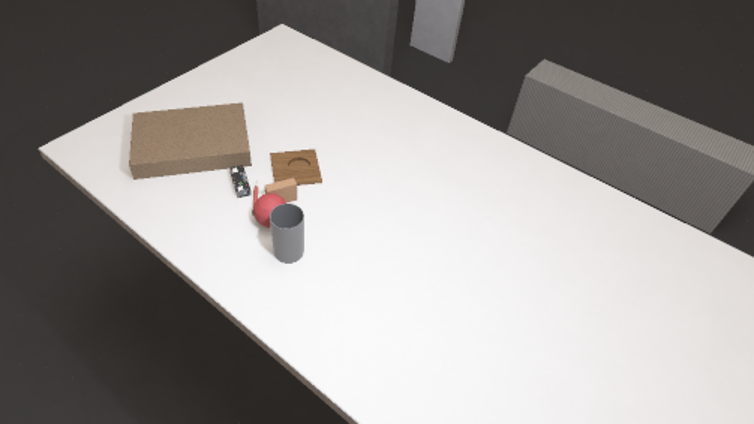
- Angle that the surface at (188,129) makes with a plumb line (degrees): 90
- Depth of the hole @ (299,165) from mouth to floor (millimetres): 8
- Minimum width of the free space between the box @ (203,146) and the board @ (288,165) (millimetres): 42
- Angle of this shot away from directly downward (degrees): 42
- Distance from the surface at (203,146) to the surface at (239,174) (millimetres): 106
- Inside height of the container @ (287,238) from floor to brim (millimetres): 98
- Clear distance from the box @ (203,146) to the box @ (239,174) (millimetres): 17
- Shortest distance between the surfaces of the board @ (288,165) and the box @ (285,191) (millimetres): 23
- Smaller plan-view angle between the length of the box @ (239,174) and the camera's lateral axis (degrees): 68
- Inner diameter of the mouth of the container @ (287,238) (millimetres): 58
